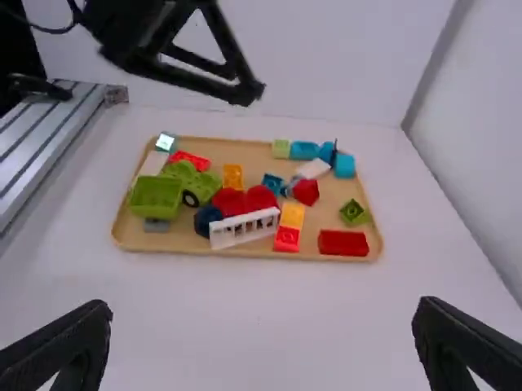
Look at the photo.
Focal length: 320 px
With col = 1 - int(2 * x / width), which index would the cyan block near column 345, row 162 get, column 1 or column 0?
=> column 0
Which thirds line would the cyan block near column 345, row 162 have to cross the centre of the frame to reach: right or left?
=> left
